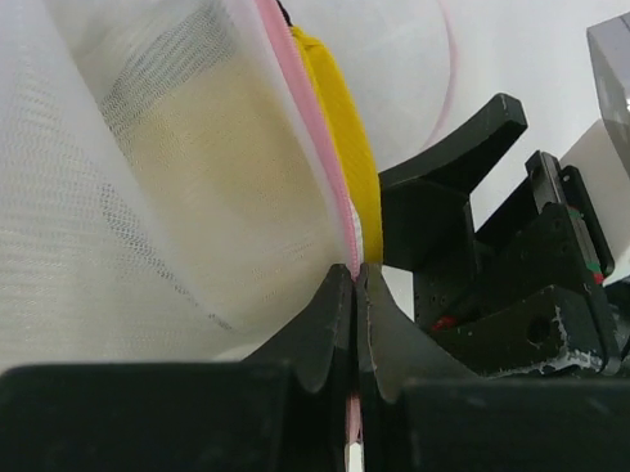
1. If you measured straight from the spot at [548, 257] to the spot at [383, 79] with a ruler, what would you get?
7.6 inches
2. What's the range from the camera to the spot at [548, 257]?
6.3 inches
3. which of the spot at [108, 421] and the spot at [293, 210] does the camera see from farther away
the spot at [293, 210]
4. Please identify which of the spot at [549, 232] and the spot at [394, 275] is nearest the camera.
the spot at [549, 232]
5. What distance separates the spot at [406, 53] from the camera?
12.8 inches
